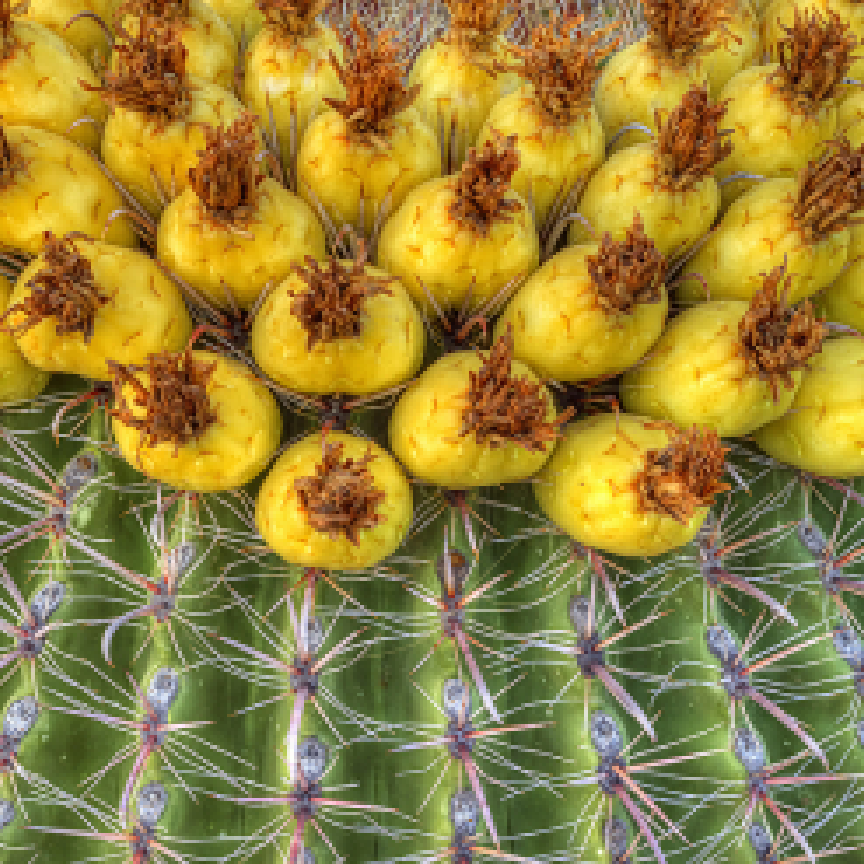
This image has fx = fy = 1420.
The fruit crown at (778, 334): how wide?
Roughly 0.016 meters.
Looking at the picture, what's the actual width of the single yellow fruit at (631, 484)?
Roughly 0.027 meters.
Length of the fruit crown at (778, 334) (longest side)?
Roughly 0.024 meters.
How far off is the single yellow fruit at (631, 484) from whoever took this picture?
Roughly 0.267 meters.
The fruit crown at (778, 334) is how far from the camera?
Roughly 0.269 meters.
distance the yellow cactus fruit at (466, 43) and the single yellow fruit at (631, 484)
Roughly 0.103 meters.
